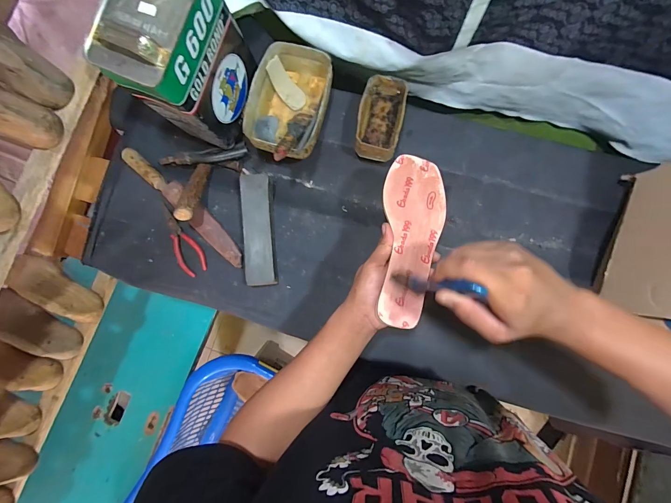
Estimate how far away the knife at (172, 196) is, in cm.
59.8
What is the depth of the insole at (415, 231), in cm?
43.5
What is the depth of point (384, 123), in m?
0.540
